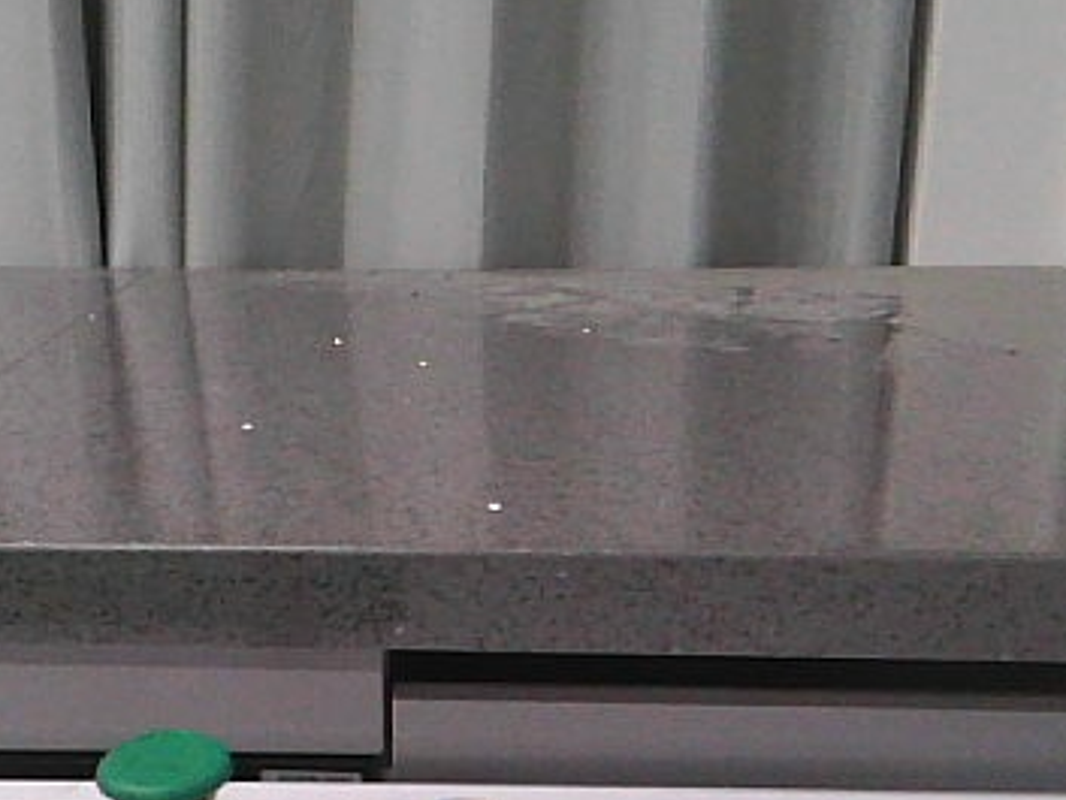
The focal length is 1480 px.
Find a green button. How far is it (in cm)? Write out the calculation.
Position in the image: (164, 768)
Edges: (98, 771), (231, 771)
Size in pixels = 231 - 98 = 133 px
Actual size ≈ 3.8 cm
Distance from the camera = focal length · actual size / size in pixels = 1480 · 3.8 / 133 = 42.3 cm
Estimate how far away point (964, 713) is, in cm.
55.7
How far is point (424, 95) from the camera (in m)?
1.104
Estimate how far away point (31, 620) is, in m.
0.549
